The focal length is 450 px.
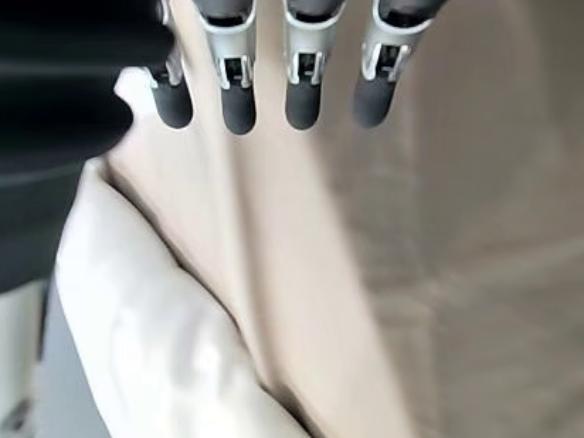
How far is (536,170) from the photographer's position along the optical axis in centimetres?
26.7

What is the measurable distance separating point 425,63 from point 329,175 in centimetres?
8.0

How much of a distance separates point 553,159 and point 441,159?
63mm

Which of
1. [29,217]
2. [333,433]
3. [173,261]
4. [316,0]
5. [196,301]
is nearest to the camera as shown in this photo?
[29,217]

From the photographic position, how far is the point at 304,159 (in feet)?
0.85

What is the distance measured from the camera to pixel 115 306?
497 millimetres

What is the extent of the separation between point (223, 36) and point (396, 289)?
18.3 cm

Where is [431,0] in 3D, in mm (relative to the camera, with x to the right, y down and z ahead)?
(29, -46, 95)

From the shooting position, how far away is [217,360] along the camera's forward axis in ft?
1.38

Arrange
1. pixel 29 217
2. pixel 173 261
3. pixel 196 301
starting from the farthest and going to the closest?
1. pixel 173 261
2. pixel 196 301
3. pixel 29 217

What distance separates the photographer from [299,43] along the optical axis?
134 mm

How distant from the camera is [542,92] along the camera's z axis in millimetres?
263

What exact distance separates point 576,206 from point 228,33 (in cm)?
23.4

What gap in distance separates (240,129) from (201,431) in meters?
0.33

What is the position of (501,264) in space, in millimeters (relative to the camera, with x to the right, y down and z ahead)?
(117, 25, 268)

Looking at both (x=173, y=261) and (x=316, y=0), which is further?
(x=173, y=261)

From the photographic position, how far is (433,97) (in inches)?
10.07

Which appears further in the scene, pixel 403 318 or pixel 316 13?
pixel 403 318

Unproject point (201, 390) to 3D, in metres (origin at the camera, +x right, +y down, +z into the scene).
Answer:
(-0.084, 0.159, 0.415)

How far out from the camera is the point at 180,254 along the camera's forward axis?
0.50m

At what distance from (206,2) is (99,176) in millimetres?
589

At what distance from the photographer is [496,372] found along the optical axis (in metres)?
0.27
